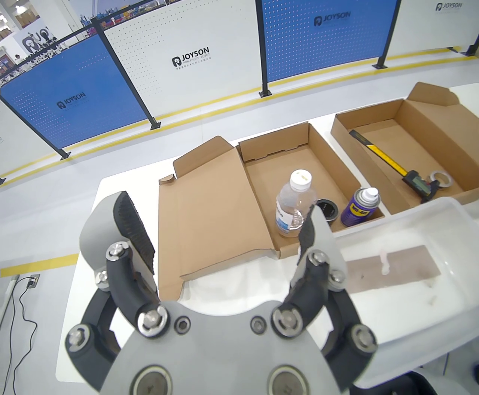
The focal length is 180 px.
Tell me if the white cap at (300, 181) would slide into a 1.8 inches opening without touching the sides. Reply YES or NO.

YES

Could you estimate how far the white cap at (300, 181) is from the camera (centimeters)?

about 26.7 centimeters

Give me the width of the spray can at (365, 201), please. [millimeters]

about 46 millimeters

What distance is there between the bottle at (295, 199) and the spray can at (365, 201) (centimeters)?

about 13.6 centimeters

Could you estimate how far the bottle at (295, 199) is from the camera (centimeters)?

about 29.2 centimeters

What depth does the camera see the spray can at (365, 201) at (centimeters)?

about 31.0 centimeters

